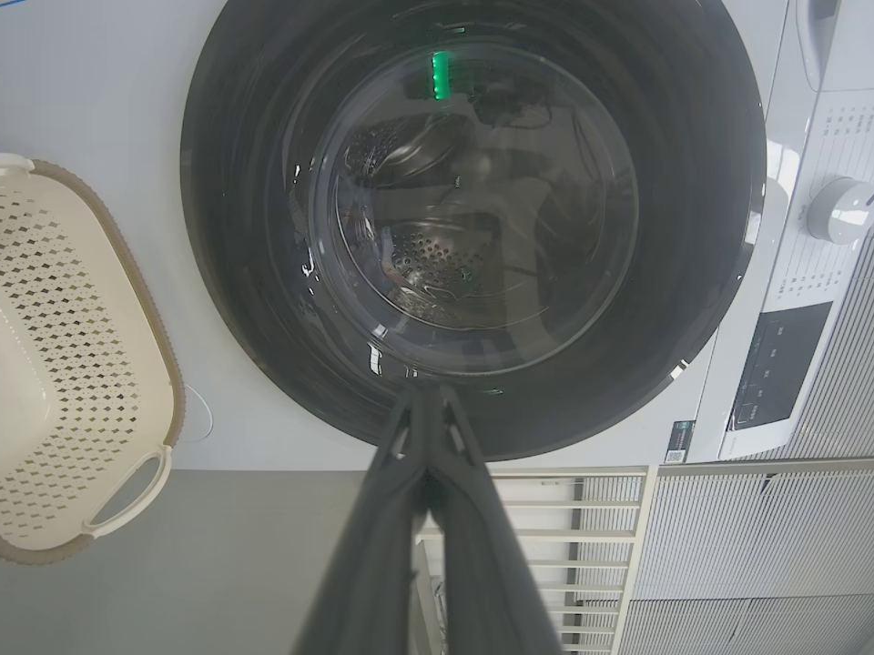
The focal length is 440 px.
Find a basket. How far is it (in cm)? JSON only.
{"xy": [21, 392], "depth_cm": 42.4}
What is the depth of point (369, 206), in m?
0.407
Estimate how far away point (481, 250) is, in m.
0.420
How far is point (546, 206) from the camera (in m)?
0.394
